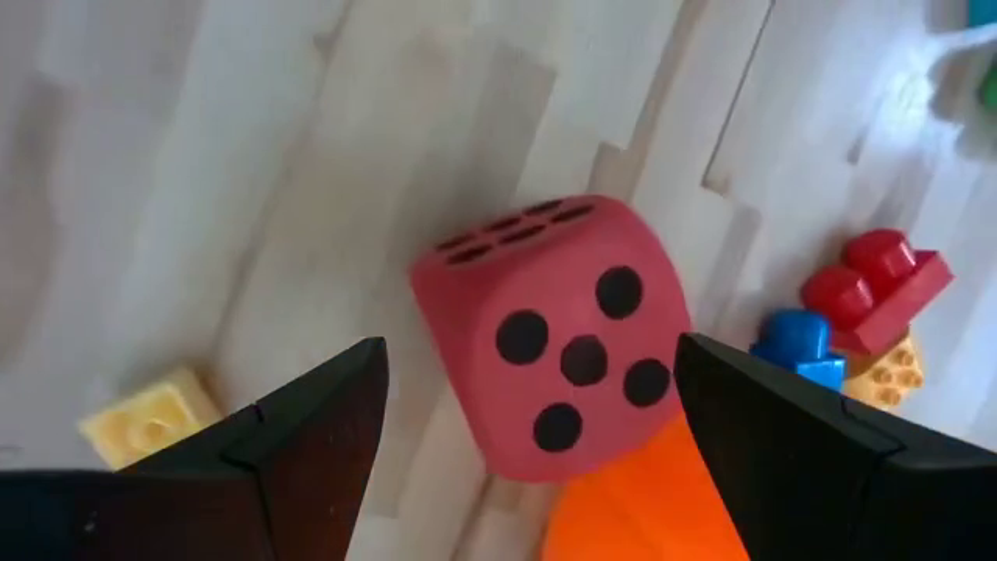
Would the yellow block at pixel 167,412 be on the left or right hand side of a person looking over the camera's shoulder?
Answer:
left
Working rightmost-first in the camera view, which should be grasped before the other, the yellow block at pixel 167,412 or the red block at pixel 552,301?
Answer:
the red block
